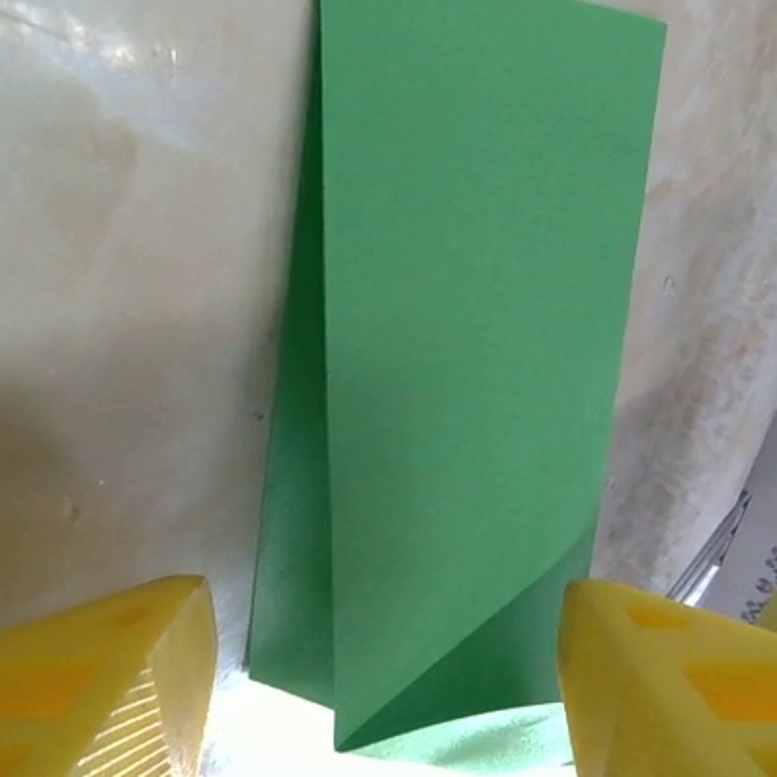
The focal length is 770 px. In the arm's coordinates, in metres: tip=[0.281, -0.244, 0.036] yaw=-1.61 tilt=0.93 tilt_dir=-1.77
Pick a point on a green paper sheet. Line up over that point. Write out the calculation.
Green paper sheet: at (483, 112)
Spot straight below the gripper: (280, 544)
Offset right in the picture ≈ 0.043 m
Offset up in the picture ≈ 0.048 m
Picture right, in the arm's axes = (cos(yaw), sin(yaw)) = (cos(-1.61), sin(-1.61)) = (-0.039, -0.999)
Picture up, in the arm's axes = (-sin(yaw), cos(yaw)) = (0.999, -0.039)
Move = offset right * picture right + offset up * picture up = 0.043 * (-0.039, -0.999) + 0.048 * (0.999, -0.039) = (0.046, -0.045) m
Target = tip + move = (0.281, -0.244) + (0.046, -0.045) = (0.327, -0.289) m
Length of the move = sqrt(0.046^2 + (-0.045)^2) = 0.064 m
Lined up to begin with (within 0.02 m)? 0.064 >= 0.02, so no
